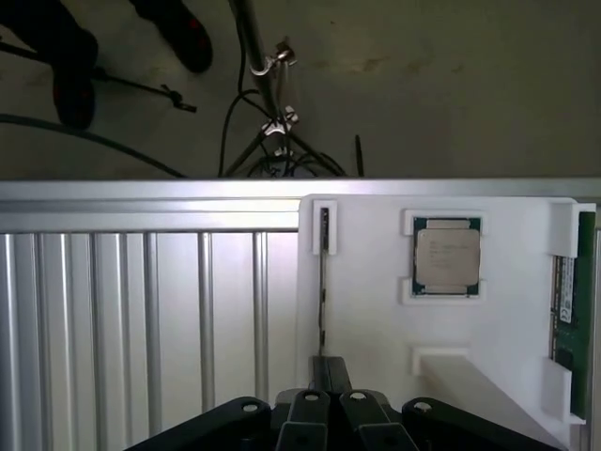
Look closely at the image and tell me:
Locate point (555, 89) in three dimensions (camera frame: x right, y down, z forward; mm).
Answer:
(779, -427, 1112)

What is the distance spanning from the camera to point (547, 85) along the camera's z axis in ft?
3.651

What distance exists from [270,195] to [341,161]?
87.7 cm

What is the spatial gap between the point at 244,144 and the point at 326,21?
1.476 ft

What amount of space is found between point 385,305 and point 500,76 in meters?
1.142

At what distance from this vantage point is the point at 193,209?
264mm

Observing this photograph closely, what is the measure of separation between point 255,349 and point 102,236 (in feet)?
0.449

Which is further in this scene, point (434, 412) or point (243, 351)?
point (243, 351)

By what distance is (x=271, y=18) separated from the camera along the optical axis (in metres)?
1.114

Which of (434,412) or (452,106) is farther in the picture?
(452,106)

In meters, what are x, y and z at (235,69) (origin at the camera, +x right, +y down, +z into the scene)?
(-0.196, -0.488, 1.118)

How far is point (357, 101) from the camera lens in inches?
43.78

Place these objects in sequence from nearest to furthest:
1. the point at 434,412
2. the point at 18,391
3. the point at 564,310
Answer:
the point at 434,412 → the point at 564,310 → the point at 18,391

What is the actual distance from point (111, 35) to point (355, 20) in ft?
2.451

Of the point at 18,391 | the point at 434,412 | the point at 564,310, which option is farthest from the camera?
the point at 18,391

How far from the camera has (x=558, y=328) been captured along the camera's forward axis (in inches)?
9.94

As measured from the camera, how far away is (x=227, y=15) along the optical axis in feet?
3.668

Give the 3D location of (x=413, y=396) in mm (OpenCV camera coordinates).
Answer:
(80, 118, 258)

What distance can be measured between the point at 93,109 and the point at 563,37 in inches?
57.01

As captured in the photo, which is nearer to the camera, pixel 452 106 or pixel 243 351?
pixel 243 351

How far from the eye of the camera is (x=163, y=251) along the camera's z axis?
0.265 metres

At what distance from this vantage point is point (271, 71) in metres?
0.450

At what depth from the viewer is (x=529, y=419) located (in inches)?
6.66
